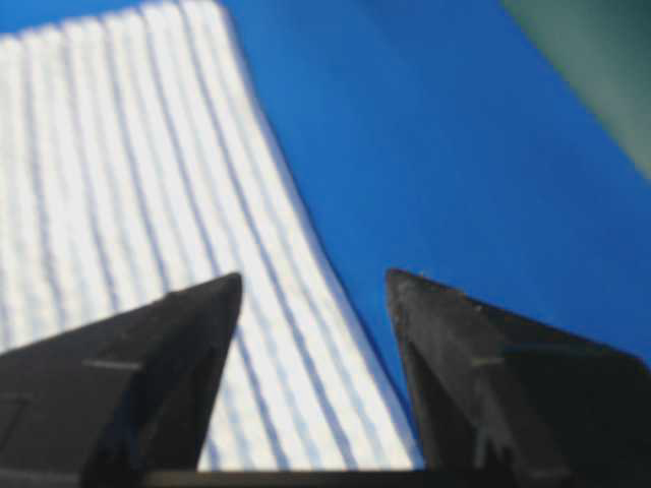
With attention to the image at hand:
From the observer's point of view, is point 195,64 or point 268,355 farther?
point 195,64

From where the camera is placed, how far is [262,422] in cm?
29.8

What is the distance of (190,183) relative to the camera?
37.8cm

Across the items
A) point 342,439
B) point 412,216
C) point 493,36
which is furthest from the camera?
point 493,36

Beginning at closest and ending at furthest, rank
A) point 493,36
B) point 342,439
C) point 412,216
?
point 342,439, point 412,216, point 493,36

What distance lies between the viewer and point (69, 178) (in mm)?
373

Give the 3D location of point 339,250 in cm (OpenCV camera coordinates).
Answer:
(1.0, -0.1, 35.6)

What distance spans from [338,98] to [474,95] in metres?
0.089

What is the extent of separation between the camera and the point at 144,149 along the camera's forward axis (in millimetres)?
392

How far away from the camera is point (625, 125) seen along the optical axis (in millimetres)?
407

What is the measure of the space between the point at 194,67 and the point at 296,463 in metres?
0.266

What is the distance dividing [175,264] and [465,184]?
0.171m

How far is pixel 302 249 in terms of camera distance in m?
0.354

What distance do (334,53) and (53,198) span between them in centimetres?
21.0

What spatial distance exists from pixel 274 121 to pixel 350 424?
201 mm

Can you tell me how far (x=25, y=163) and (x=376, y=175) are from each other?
0.661 feet

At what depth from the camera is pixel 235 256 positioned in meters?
0.349

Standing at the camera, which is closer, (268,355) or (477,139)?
(268,355)

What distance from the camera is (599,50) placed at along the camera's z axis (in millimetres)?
432

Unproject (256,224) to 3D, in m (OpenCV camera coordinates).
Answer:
(-0.035, -0.016, 0.362)

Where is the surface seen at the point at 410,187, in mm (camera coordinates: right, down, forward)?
(52, -38, 383)

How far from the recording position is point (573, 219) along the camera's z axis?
37.1 cm
